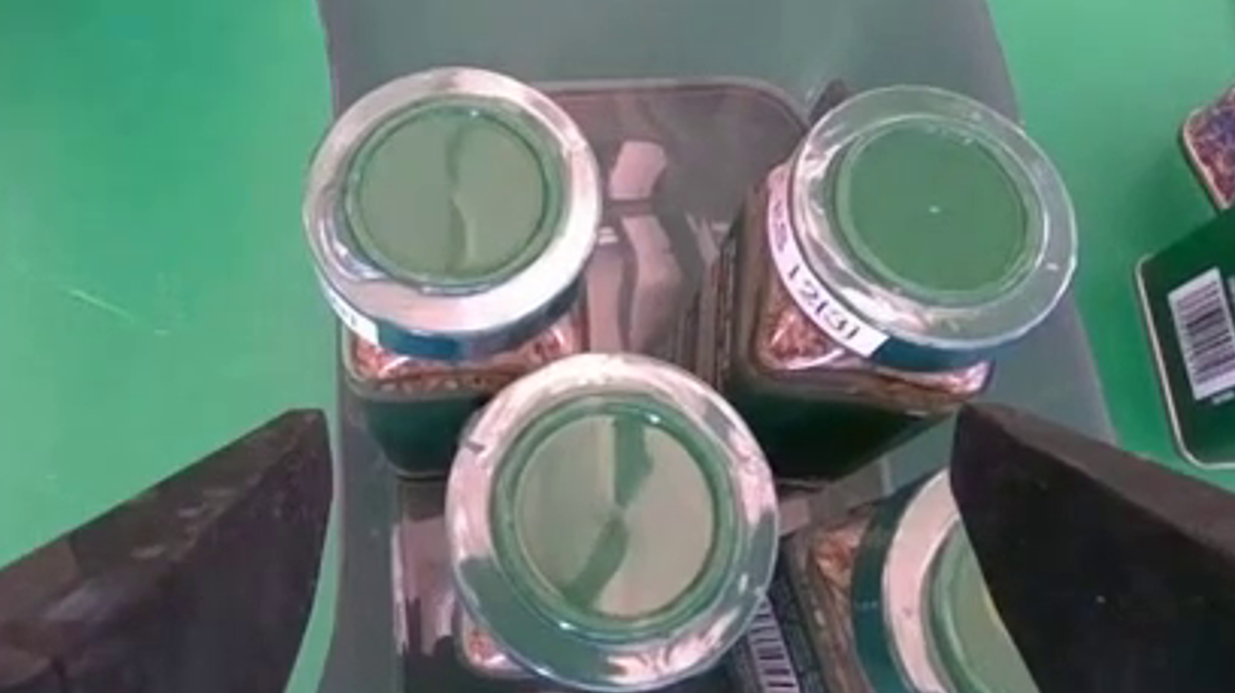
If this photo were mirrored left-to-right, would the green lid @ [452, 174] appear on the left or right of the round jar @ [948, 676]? Right
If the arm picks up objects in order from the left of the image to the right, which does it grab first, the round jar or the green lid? The green lid
